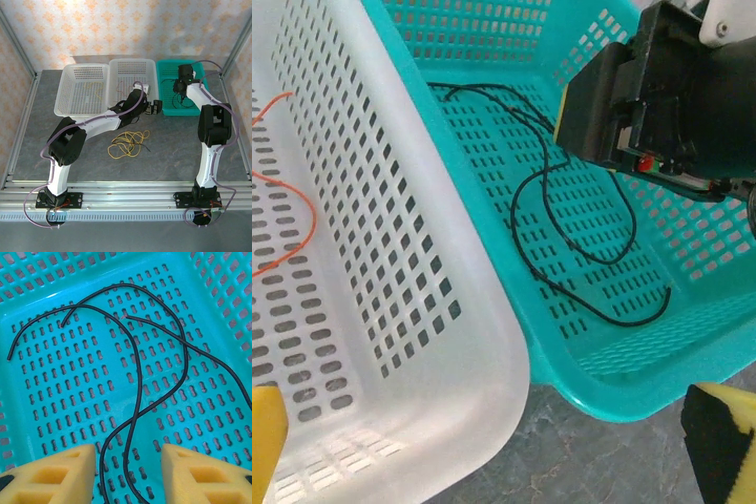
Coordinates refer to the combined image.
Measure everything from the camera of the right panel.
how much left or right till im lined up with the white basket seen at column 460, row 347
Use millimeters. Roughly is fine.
left: 8

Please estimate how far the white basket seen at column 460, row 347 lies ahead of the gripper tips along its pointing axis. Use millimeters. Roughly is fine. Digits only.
58

